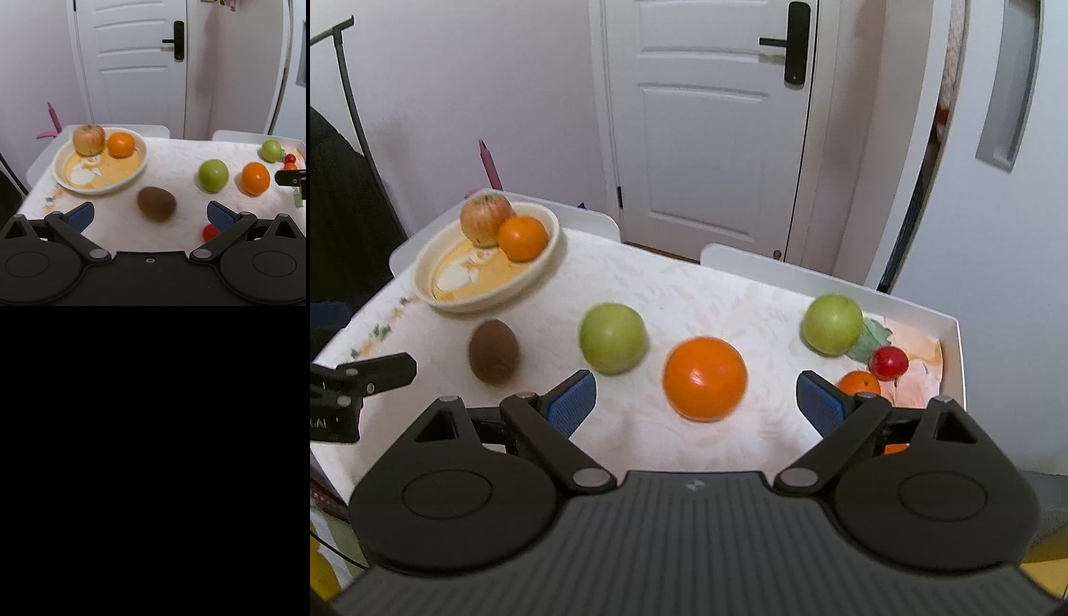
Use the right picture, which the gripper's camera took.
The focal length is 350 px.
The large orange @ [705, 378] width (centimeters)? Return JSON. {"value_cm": 6.0}
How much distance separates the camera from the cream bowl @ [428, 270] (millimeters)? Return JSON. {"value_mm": 358}
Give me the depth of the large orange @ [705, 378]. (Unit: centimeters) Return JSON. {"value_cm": 23.3}
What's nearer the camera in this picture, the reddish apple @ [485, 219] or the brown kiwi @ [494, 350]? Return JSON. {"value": "brown kiwi"}
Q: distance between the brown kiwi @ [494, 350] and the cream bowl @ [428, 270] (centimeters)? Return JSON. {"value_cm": 21.4}
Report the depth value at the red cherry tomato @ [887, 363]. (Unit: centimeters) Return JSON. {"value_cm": 26.4}
